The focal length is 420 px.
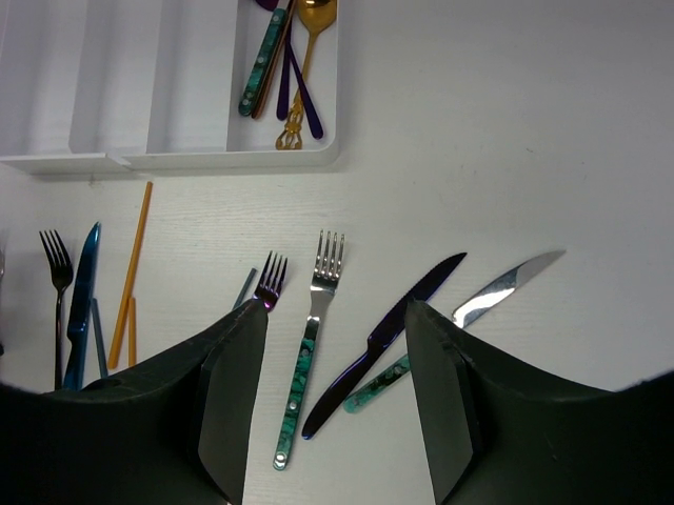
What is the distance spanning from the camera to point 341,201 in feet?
1.29

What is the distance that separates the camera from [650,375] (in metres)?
0.33

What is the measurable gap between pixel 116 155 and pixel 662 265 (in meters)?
0.50

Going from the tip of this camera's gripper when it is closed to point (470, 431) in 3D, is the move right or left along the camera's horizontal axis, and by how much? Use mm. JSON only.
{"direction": "right", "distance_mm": 25}

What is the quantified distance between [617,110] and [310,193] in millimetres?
290

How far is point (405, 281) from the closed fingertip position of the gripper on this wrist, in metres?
0.23

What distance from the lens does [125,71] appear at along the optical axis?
0.44 m

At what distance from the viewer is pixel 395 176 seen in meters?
0.39

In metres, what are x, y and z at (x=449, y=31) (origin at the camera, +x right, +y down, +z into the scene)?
(0.114, -0.216, 0.405)

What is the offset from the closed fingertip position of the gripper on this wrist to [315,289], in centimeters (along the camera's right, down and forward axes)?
(-1.6, 1.5, 23.3)

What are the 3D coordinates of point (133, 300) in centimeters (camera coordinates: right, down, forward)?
(-19.5, 4.8, 40.3)

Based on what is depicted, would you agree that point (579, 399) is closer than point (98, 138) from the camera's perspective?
Yes

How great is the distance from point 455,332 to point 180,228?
35.6cm

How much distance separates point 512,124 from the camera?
382 mm

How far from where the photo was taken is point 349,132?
402 mm

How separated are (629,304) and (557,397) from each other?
1.169ft

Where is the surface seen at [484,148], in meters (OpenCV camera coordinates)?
(0.140, -0.094, 0.382)

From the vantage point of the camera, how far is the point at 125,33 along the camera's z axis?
1.475 ft

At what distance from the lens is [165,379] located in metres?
0.08

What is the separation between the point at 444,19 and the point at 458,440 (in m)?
0.43

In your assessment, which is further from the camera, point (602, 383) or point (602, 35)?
point (602, 35)

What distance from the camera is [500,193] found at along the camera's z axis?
373mm

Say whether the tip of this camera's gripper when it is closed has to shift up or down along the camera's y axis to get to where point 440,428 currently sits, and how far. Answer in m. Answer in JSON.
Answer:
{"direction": "down", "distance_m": 0.022}

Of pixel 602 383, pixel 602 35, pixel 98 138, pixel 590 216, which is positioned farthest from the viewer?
pixel 98 138

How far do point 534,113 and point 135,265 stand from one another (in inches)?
16.09

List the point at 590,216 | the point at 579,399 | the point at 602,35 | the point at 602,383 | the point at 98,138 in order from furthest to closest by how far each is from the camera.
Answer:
1. the point at 98,138
2. the point at 602,35
3. the point at 590,216
4. the point at 602,383
5. the point at 579,399

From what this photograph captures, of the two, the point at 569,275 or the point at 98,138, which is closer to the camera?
the point at 569,275
